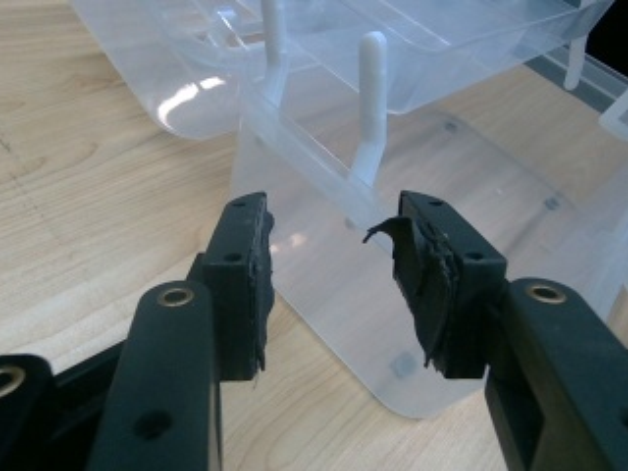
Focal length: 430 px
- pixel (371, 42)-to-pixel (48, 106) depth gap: 0.138 metres
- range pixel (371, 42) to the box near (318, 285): 0.148 metres
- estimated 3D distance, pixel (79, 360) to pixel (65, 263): 0.056 metres
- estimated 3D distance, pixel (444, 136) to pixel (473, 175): 0.054 metres
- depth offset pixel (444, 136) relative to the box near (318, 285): 0.160 metres
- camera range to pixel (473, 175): 0.391 metres
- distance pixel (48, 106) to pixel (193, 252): 0.157 metres
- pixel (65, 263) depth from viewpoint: 0.222 metres
